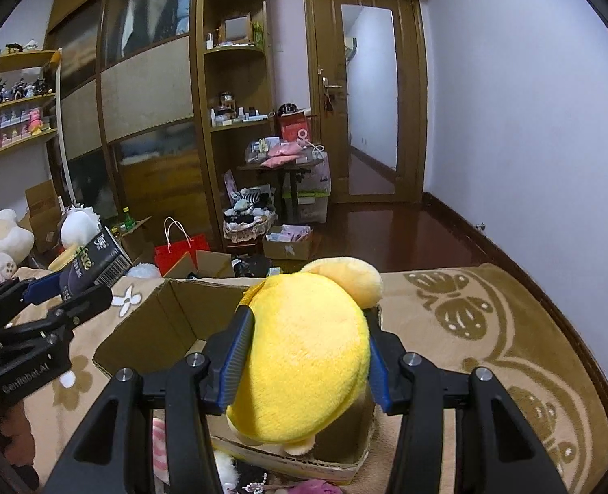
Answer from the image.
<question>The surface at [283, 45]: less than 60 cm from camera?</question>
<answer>No.</answer>
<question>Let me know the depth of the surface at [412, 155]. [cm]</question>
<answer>About 179.2 cm.</answer>
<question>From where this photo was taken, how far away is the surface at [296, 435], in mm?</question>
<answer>About 81 mm.</answer>
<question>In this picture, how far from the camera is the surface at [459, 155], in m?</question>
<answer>About 1.395 m.</answer>
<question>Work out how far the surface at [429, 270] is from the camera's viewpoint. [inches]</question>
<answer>About 17.1 in.</answer>
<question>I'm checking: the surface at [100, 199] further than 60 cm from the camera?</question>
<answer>Yes.</answer>
